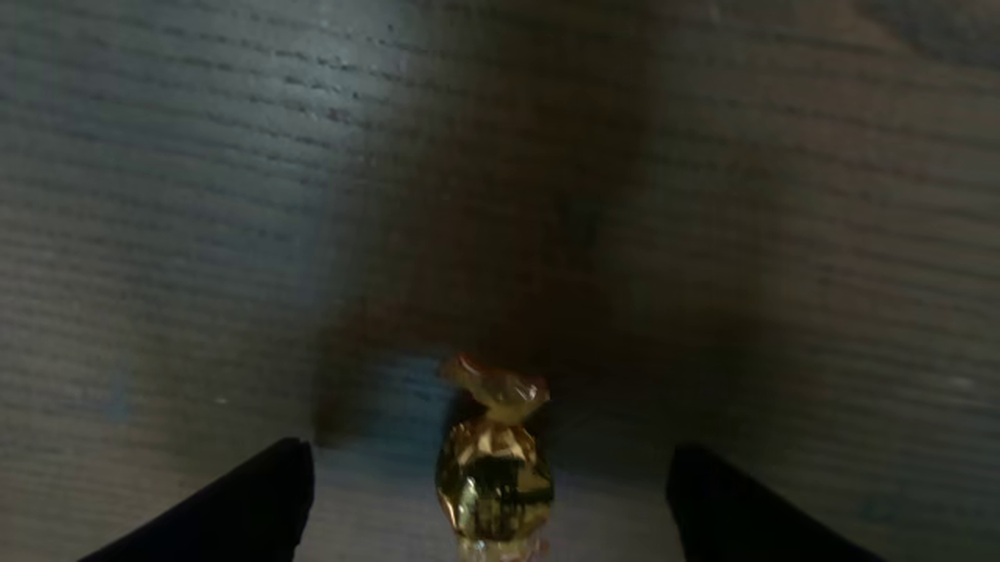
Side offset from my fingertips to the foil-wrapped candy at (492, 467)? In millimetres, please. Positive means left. 1
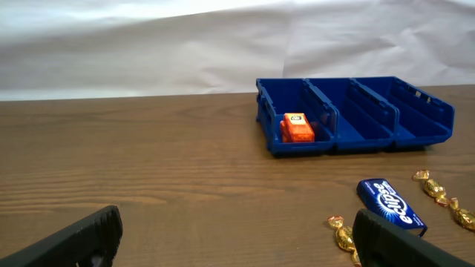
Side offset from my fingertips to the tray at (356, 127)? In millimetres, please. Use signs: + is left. -218
